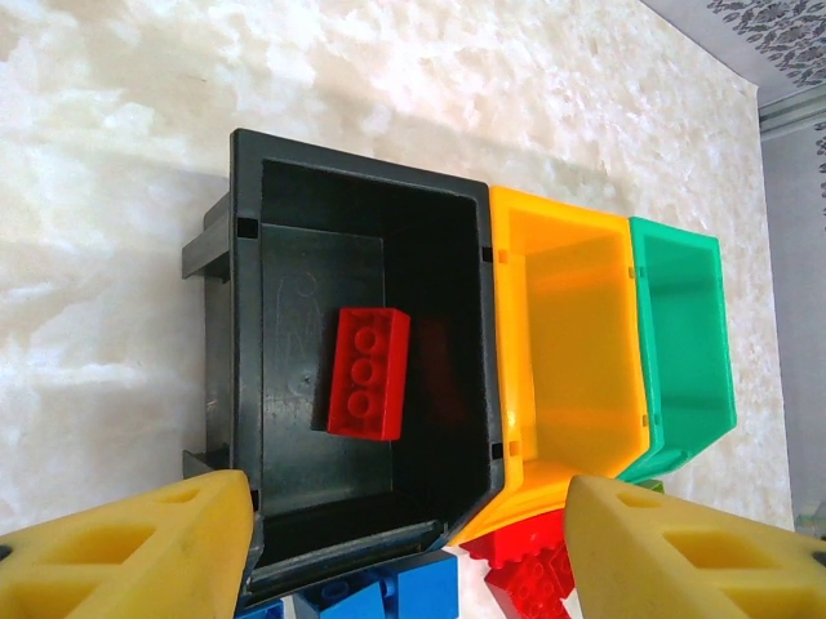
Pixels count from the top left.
<question>Suppose a fan blew on the orange-yellow bin at (574,418) from the side that faces the centre of the picture. Which way would it get pushed, left or right? Answer in JSON.</question>
<answer>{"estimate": "right"}</answer>
<question>Poking the orange-yellow bin at (574,418) so it moves away from the image's vertical centre line: left or right side? Answer in JSON.</question>
<answer>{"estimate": "left"}</answer>
<question>Moving the green bin at (680,299) away from the photo's centre by pushing: which side is the pusher on, right or left? Answer in JSON.</question>
<answer>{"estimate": "left"}</answer>
<question>Does the green bin at (680,299) appear somewhere other than left of the photo's centre? Answer in JSON.</question>
<answer>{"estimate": "yes"}</answer>
